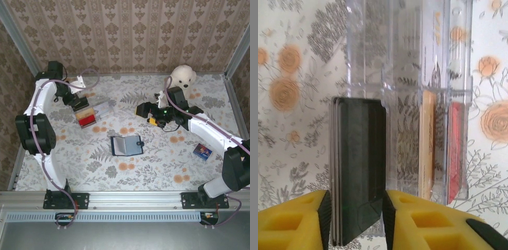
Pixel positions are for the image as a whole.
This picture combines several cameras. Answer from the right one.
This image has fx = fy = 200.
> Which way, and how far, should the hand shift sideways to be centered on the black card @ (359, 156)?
2 mm right
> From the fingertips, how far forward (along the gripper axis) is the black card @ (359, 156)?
~34 mm
